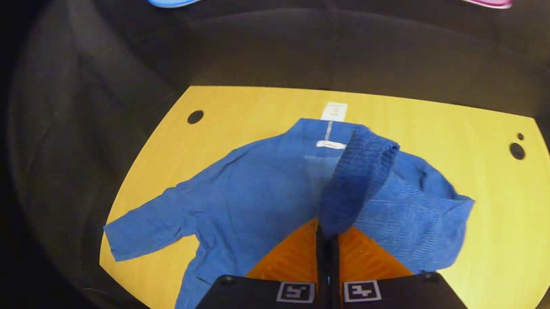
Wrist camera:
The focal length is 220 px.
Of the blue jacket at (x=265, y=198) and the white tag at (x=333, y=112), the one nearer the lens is the blue jacket.
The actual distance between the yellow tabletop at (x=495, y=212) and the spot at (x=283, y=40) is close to 59.3 centimetres.
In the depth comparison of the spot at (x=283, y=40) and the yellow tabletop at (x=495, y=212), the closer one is the yellow tabletop at (x=495, y=212).
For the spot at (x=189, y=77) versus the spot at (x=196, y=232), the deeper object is the spot at (x=189, y=77).
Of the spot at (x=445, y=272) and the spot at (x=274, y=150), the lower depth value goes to the spot at (x=445, y=272).
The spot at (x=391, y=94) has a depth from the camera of 45.4 centimetres.
